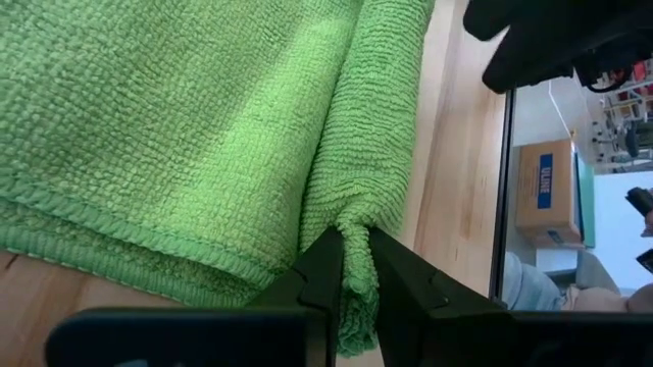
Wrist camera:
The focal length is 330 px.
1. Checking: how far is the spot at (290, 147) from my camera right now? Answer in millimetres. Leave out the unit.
107
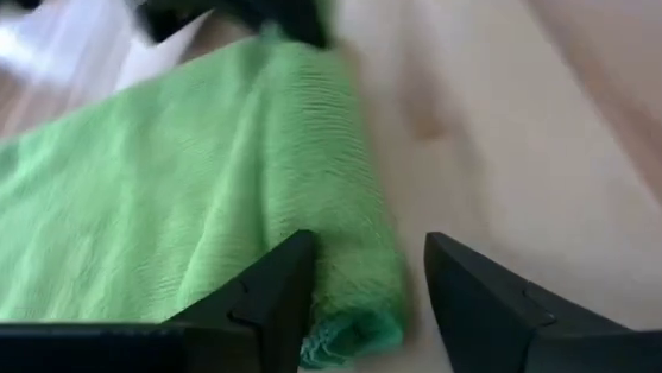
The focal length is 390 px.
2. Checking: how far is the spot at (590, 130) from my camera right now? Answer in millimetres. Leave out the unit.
115
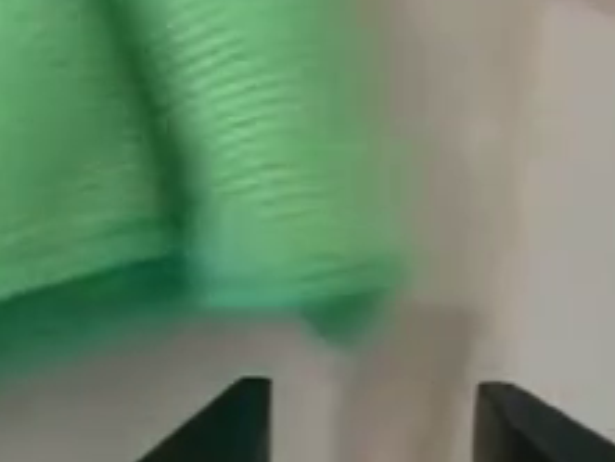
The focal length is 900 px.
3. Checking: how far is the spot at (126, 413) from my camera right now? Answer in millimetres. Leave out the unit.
137
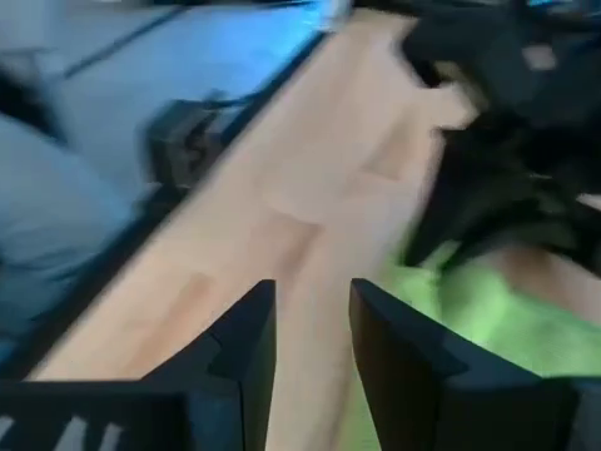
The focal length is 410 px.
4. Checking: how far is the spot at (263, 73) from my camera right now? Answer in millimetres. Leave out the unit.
420
